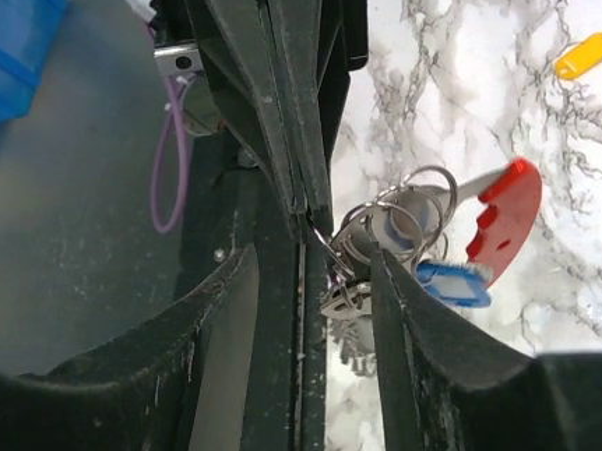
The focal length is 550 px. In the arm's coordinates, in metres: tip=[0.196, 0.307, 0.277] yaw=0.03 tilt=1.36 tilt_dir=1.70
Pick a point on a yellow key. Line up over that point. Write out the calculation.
Yellow key: at (598, 46)
Going straight down, the gripper lands at: (339, 280)
Gap right in the image ≈ 0.121 m
Gap up in the image ≈ 0.236 m
Image right, in the arm's axes = (cos(yaw), sin(yaw)) = (cos(0.03), sin(0.03)) = (1.000, 0.030)
Image up, in the arm's axes = (-sin(yaw), cos(yaw)) = (-0.030, 1.000)
Move = gap right × image right + gap up × image up = 0.121 × (1.000, 0.030) + 0.236 × (-0.030, 1.000) = (0.114, 0.240) m
New position = tip + move = (0.196, 0.307) + (0.114, 0.240) = (0.310, 0.547) m
Distance to move = √(0.114² + 0.240²) = 0.266 m
Already lined up (within 0.02 m)? 0.266 ≥ 0.02, so no
